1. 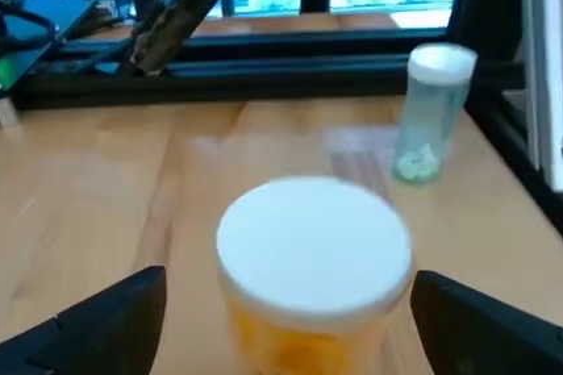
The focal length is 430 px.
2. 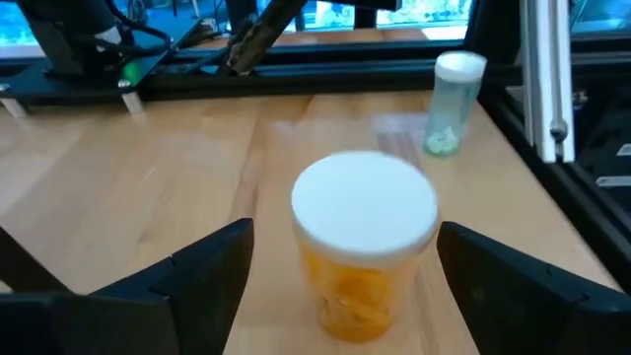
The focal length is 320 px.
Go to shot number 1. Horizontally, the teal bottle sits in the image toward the right.
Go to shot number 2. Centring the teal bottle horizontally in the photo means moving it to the left.
